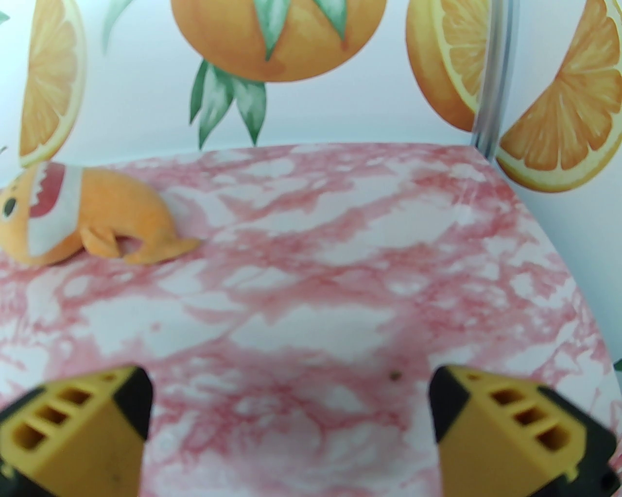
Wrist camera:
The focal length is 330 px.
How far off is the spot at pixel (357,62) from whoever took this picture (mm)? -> roughly 365 millimetres
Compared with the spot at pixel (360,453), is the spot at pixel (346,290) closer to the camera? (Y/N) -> N
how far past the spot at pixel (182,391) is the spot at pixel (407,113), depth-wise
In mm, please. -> roughly 232 millimetres
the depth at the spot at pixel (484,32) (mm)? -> roughly 316 millimetres
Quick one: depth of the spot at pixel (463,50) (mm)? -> roughly 341 millimetres
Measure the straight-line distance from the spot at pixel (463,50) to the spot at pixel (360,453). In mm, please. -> roughly 469 millimetres
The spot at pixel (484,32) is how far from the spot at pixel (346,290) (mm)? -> roughly 406 millimetres
